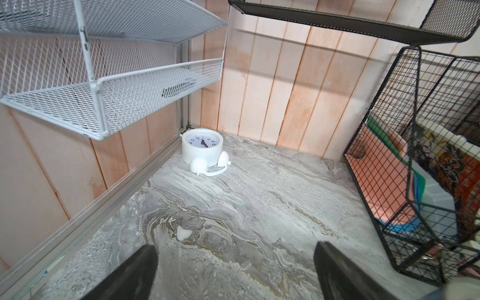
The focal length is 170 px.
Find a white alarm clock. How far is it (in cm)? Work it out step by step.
Pixel: (204, 153)
Edge pixels: (182, 158), (222, 145)
Size in pixels = sqrt((222 - 182)**2 + (158 - 145)**2) = 42 px
Physical size ~ 8.5 cm
Depth = focal length * physical size / size in pixels = 170 * 8.5 / 42 = 34.4 cm
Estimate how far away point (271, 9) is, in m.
0.257
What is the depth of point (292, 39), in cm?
38.5
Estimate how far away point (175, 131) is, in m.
0.454
